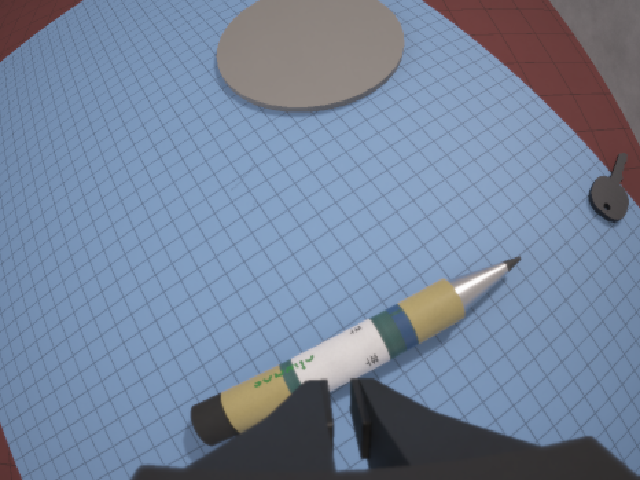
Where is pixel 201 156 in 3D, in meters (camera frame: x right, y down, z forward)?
(-0.056, -0.040, 0.188)

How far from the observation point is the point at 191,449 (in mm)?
140

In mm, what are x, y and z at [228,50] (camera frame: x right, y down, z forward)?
(-49, -104, 208)

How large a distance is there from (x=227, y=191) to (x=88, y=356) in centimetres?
9.6

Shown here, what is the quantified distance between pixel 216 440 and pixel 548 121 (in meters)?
0.203

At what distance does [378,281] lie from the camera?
0.159 metres

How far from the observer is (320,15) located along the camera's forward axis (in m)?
0.212

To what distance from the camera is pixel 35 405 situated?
0.493 feet

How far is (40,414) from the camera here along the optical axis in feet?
0.487

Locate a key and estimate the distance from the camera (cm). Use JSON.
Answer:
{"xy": [610, 193], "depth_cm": 15.9}

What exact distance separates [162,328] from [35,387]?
0.248ft

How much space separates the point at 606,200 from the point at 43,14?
421 millimetres

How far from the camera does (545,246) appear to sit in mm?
157

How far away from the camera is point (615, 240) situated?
0.508 ft

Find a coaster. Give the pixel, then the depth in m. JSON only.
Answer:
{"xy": [311, 48], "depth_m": 0.202}

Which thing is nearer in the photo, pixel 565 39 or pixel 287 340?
pixel 287 340

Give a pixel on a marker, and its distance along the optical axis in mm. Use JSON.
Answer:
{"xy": [346, 352], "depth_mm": 134}

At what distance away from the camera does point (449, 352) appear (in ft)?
0.479
